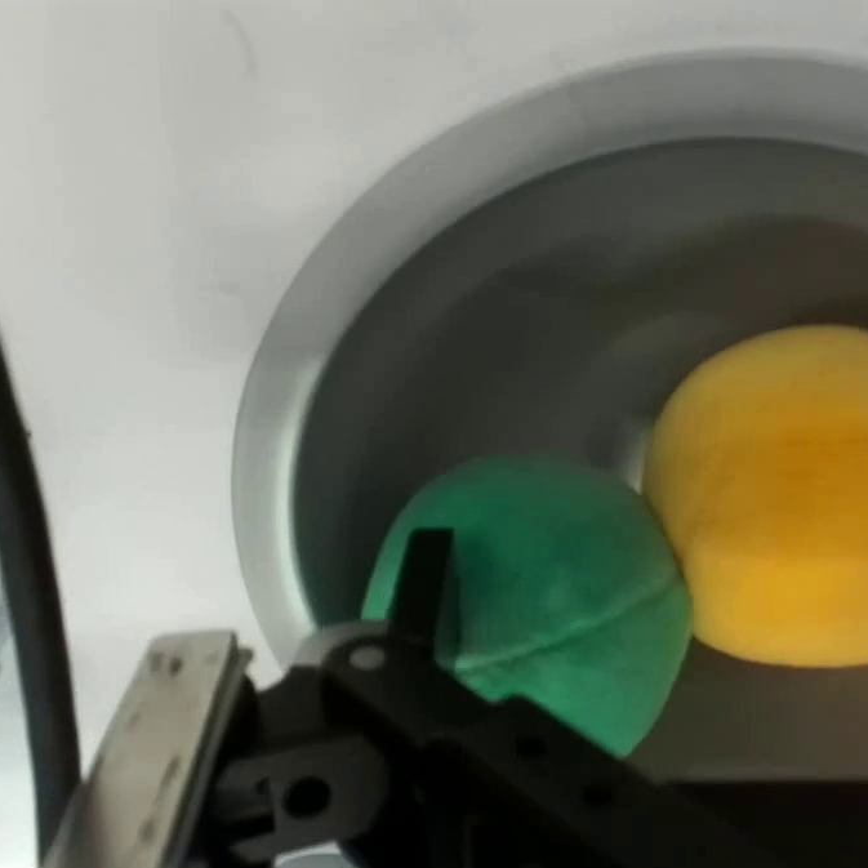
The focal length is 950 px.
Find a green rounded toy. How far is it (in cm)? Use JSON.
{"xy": [561, 605], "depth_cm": 14.5}
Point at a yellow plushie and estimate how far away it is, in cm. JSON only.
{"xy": [817, 498], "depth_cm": 14.5}
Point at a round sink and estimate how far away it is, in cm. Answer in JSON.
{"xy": [744, 98], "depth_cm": 13.0}
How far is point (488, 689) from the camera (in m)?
0.14
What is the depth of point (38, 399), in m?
0.17
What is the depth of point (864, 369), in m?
0.14
